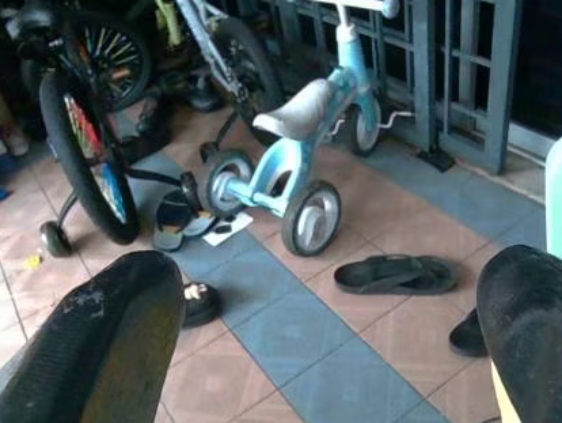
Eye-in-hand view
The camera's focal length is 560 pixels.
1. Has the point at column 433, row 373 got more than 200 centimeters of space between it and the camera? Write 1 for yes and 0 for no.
0
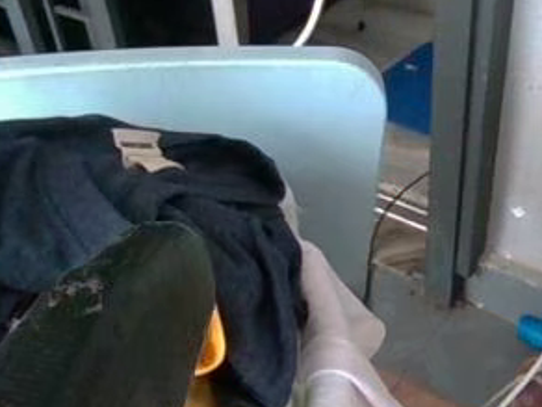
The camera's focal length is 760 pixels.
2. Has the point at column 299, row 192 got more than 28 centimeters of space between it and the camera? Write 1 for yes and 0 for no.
1
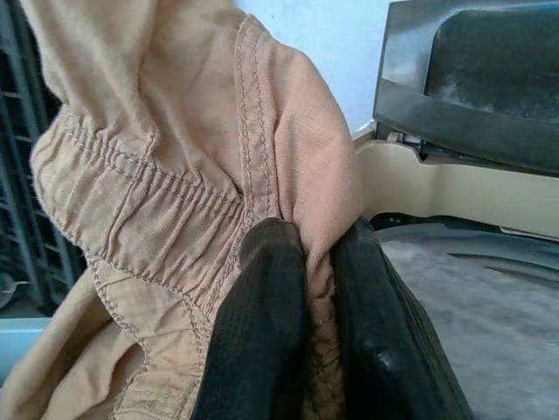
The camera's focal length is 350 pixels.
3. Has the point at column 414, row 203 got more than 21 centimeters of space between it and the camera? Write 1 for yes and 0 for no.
1
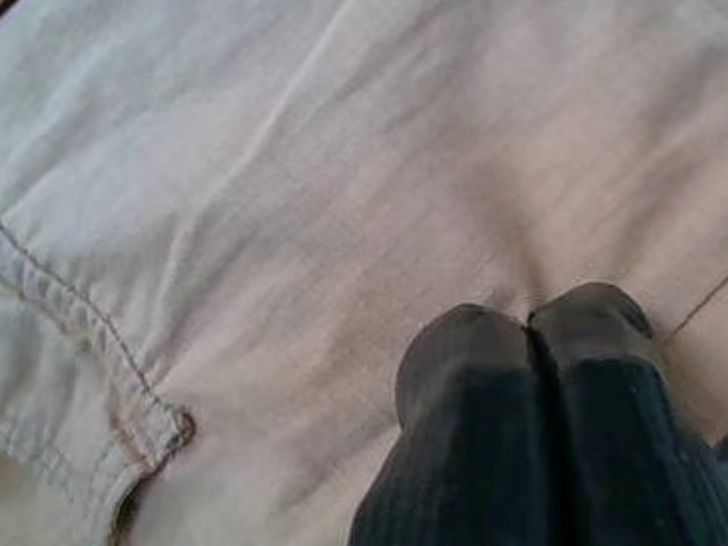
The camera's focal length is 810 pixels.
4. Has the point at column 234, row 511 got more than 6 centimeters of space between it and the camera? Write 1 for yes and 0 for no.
1
